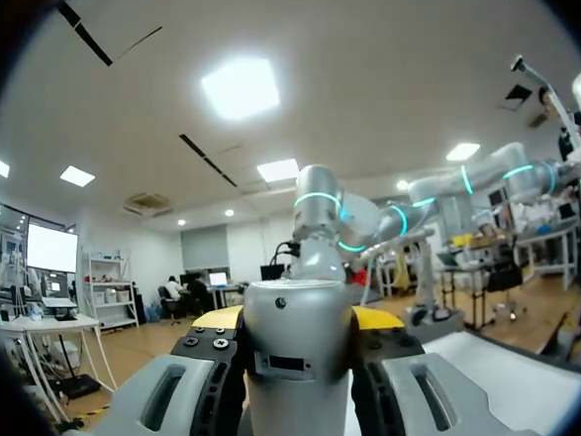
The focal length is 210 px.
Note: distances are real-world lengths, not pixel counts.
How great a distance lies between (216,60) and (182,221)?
4.22 m

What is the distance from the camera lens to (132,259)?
3.86 m

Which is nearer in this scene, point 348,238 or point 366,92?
point 348,238

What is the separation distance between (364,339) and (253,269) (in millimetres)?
5152

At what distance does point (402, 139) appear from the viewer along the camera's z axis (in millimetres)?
2698

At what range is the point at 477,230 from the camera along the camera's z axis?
129.57 inches

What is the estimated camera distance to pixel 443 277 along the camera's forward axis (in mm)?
2041

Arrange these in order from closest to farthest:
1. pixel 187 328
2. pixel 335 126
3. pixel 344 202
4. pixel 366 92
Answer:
1. pixel 344 202
2. pixel 366 92
3. pixel 335 126
4. pixel 187 328

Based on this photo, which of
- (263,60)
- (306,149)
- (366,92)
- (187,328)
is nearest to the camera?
(263,60)

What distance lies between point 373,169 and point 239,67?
313.0 cm

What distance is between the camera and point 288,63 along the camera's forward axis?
1.45 meters

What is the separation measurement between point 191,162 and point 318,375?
10.018 ft

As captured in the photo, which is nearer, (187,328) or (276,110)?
(276,110)

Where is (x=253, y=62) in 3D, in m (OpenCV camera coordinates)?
(-0.305, -1.214, 1.302)

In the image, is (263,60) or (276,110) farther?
(276,110)

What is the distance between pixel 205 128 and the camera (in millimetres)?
2072

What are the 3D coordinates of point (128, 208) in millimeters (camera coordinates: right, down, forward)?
(-3536, -204, 3556)

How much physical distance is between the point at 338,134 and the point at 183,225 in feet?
14.49

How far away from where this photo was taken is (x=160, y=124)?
1796 mm

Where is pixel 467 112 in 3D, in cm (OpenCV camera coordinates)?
(249.0, -152.0, 188.7)

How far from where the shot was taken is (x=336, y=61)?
4.739 ft

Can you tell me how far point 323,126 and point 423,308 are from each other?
2.45 m

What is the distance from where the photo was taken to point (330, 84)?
5.655 ft
